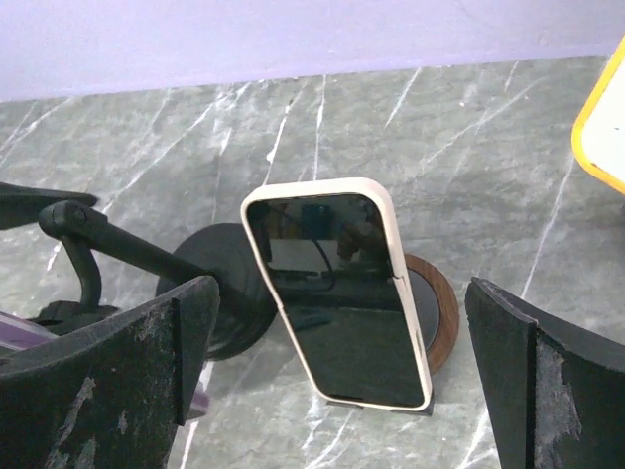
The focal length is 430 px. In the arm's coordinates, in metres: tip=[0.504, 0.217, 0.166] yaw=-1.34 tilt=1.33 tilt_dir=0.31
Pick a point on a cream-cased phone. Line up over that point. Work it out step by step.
Cream-cased phone: at (319, 223)
Where the gripper would land: (399, 342)
Offset right in the image: about -0.021 m
Offset up in the image: about 0.044 m
Image right, in the arm's axes = (cos(yaw), sin(yaw)) = (cos(-1.34), sin(-1.34)) = (0.229, -0.973)
Image up, in the arm's axes = (-sin(yaw), cos(yaw)) = (0.973, 0.229)
Move = offset right * image right + offset up * image up = -0.021 * (0.229, -0.973) + 0.044 * (0.973, 0.229) = (0.038, 0.031) m
Target = tip + move = (0.504, 0.217) + (0.038, 0.031) = (0.542, 0.248) m
Length of the move = sqrt(0.038^2 + 0.031^2) = 0.049 m
Lined up before moving (within 0.02 m)? 0.049 >= 0.02, so no
